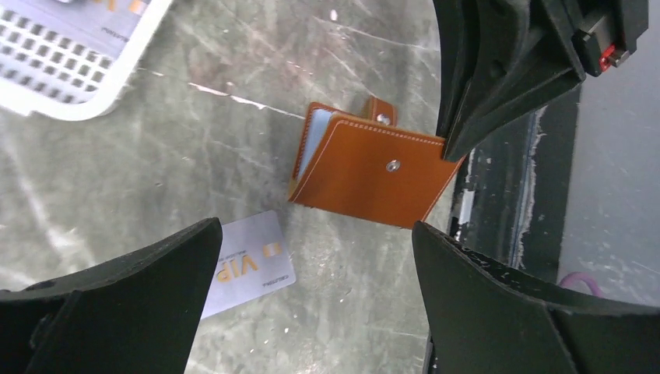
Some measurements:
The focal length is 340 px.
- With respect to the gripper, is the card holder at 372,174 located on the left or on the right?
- right
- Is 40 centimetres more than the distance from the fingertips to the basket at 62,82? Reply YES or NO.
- YES
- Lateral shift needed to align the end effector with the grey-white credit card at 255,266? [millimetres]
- left: 44 millimetres
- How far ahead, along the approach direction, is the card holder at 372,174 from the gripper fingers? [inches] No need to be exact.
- 2 inches
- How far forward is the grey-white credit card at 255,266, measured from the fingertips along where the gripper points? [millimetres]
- 22 millimetres
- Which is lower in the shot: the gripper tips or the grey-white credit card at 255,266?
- the grey-white credit card at 255,266
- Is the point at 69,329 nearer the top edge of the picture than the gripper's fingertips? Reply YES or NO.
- NO
